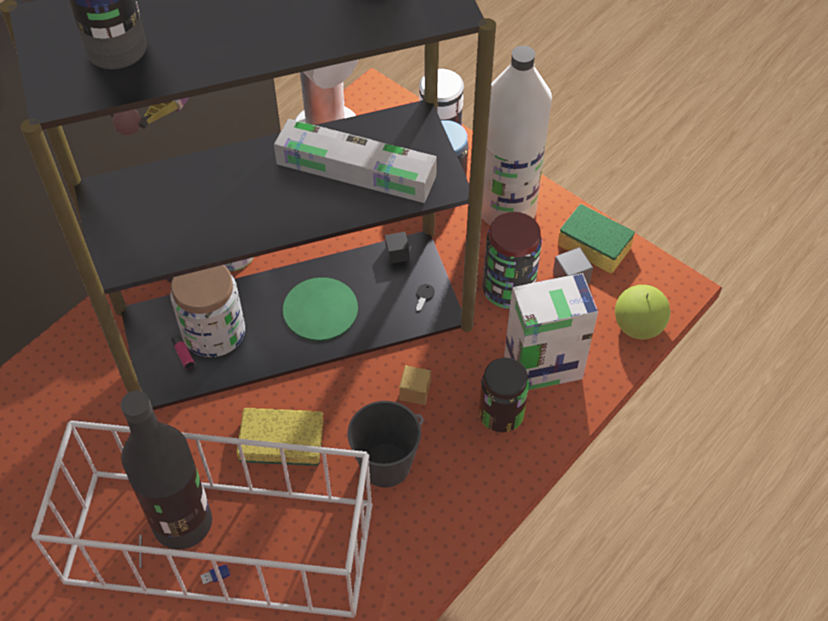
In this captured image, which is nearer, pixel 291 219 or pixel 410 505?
pixel 291 219

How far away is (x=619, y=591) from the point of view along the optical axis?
228.3 cm

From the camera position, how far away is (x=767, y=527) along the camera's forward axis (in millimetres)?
2358

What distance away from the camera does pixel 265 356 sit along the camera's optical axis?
1.600 meters

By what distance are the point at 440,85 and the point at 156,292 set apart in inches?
20.20

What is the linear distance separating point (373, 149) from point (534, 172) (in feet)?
1.067

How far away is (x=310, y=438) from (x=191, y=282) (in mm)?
255

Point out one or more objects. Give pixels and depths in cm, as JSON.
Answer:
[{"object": "block", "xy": [415, 385], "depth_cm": 154.4}, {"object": "jar", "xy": [208, 310], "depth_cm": 150.9}]

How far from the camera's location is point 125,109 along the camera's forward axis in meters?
1.121

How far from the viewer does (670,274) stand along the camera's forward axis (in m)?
1.689

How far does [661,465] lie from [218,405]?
118.2 centimetres

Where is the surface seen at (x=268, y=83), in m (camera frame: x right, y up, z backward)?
(-0.272, 0.425, -2.190)

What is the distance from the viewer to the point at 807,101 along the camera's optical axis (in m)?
3.018

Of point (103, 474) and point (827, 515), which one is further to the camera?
point (827, 515)

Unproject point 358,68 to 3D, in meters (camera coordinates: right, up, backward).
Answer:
(-0.147, 0.638, -3.085)

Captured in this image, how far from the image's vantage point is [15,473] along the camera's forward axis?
1.511 metres

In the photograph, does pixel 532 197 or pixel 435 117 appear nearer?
pixel 435 117

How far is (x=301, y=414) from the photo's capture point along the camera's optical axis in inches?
60.30
